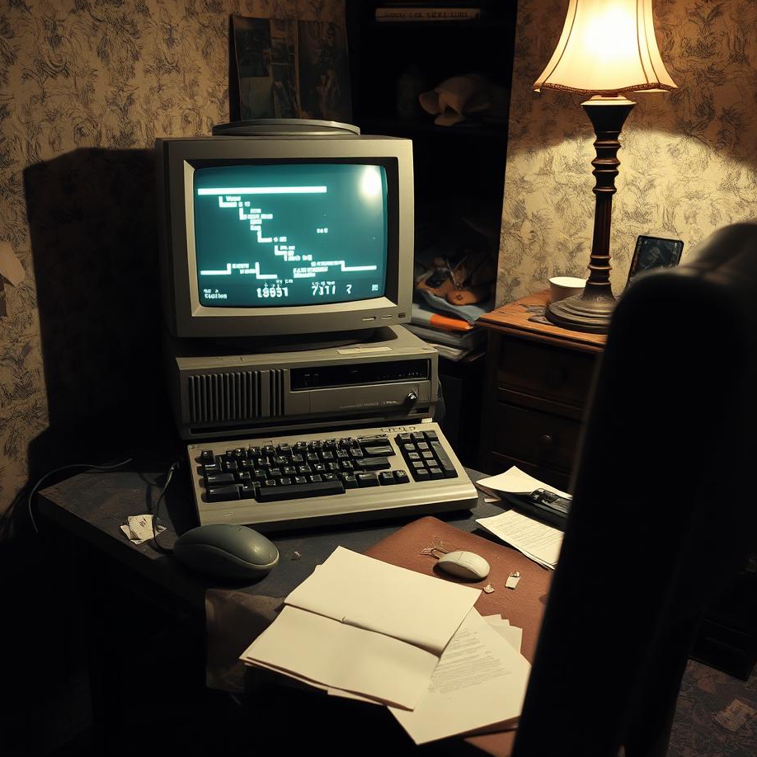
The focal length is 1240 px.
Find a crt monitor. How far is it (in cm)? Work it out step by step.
Position in the image: (285, 234)
Opposite edges: (161, 237), (411, 232)
Apparent size = sqrt((411 - 161)^2 + (237 - 232)^2) = 250 px
Actual size: about 35.5 cm
Depth = focal length * actual size / apparent size = 1240 * 35.5 / 250 = 176.1 cm
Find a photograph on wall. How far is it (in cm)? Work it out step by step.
Position in the image: (291, 68)
Opposite edges: (234, 49), (349, 91)
Apparent size = sqrt((349 - 234)^2 + (91 - 49)^2) = 122 px
Actual size: about 21.6 cm
Depth = focal length * actual size / apparent size = 1240 * 21.6 / 122 = 219.5 cm
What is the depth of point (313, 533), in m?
1.560
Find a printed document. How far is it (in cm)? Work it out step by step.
Position in the image: (364, 629)
Opposite edges: (246, 650), (466, 616)
Apparent size = sqrt((466 - 246)^2 + (650 - 616)^2) = 223 px
Actual size: about 24.7 cm
Depth = focal length * actual size / apparent size = 1240 * 24.7 / 223 = 137.3 cm
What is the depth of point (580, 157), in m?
2.159
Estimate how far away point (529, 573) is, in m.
1.480
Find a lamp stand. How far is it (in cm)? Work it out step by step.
Position in the image: (605, 189)
Opposite edges: (585, 331), (613, 97)
Apparent size = sqrt((613 - 585)^2 + (331 - 97)^2) = 236 px
Actual size: about 37.5 cm
Depth = focal length * actual size / apparent size = 1240 * 37.5 / 236 = 197.0 cm
